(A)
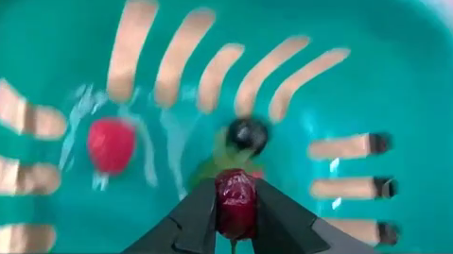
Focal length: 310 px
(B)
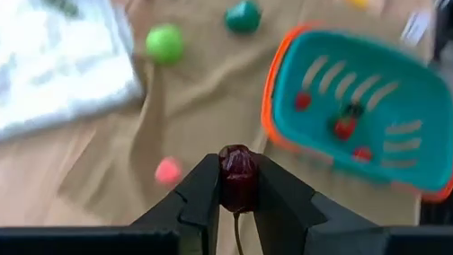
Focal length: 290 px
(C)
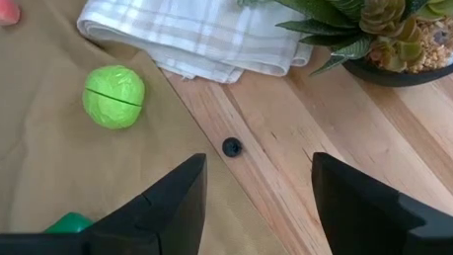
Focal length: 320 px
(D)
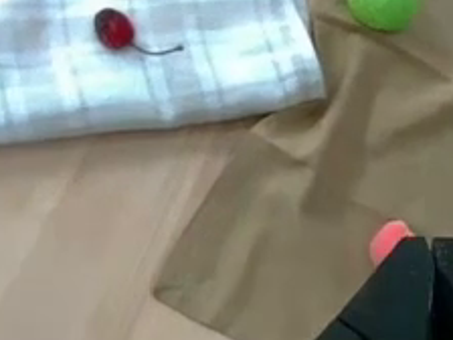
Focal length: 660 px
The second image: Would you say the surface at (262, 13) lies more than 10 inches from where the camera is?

yes

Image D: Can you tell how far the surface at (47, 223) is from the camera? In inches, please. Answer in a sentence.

The camera is separated from the surface at (47, 223) by 15.5 inches.

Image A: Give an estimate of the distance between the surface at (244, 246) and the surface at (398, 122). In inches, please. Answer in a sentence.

The surface at (244, 246) and the surface at (398, 122) are 4.5 inches apart.

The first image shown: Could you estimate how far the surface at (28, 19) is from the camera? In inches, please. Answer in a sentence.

The distance from the camera to the surface at (28, 19) is 3.6 inches.

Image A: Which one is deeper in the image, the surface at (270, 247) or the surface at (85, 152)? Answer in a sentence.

Of the surface at (85, 152) and the surface at (270, 247), the camera is farther from the surface at (85, 152).

